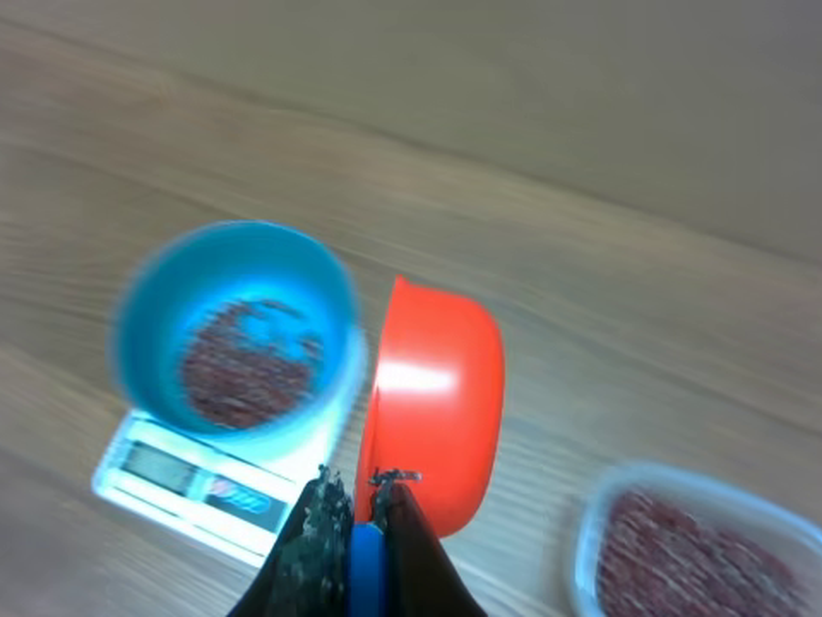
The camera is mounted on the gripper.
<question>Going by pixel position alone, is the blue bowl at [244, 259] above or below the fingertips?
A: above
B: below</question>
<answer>A</answer>
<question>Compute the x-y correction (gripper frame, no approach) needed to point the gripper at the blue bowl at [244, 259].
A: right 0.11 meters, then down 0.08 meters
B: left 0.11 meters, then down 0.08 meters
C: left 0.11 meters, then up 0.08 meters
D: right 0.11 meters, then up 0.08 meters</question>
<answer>B</answer>
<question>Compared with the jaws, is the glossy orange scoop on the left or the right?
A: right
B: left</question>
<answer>A</answer>
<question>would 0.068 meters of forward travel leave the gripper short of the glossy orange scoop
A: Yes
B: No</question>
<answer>B</answer>
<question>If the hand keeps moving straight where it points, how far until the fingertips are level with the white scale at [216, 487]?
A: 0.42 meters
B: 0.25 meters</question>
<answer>B</answer>
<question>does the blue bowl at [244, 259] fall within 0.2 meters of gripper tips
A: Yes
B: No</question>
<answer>B</answer>
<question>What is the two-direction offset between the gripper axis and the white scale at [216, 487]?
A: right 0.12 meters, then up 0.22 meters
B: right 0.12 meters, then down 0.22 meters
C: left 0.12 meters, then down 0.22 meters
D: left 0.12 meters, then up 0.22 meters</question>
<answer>C</answer>
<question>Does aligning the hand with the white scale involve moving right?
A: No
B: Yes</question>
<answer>A</answer>
